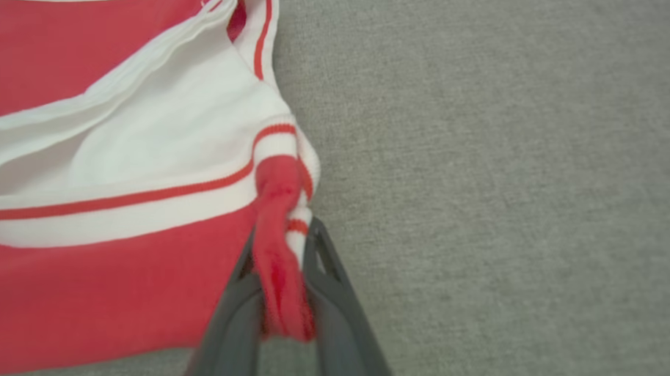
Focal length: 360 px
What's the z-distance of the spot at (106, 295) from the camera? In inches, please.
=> 4.5 in
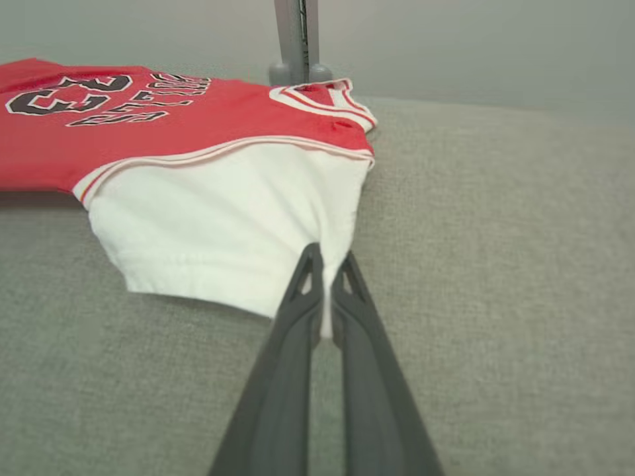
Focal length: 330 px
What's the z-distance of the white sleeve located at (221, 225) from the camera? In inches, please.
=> 5.9 in
